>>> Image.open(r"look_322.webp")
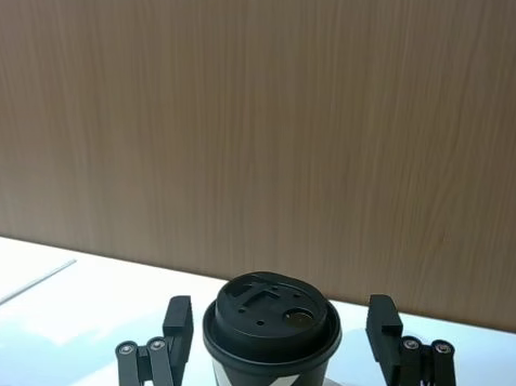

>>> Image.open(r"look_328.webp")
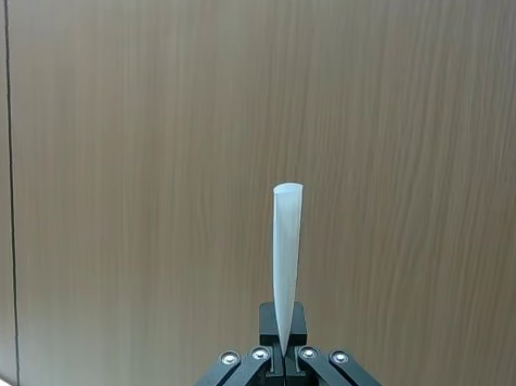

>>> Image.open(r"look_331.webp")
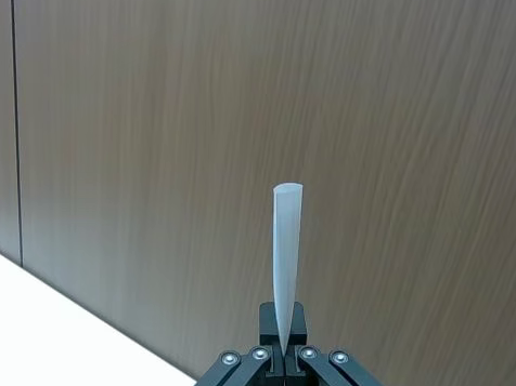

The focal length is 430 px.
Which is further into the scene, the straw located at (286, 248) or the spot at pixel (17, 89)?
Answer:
That's the spot at pixel (17, 89).
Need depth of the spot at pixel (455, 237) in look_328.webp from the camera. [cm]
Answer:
I'd estimate 32.0 centimeters.
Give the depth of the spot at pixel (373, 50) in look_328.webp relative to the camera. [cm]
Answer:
Looks like 33.7 centimeters.
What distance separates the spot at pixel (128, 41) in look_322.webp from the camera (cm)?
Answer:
Close to 45.3 centimeters.
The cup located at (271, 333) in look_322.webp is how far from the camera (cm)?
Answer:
25.0 centimeters, roughly.
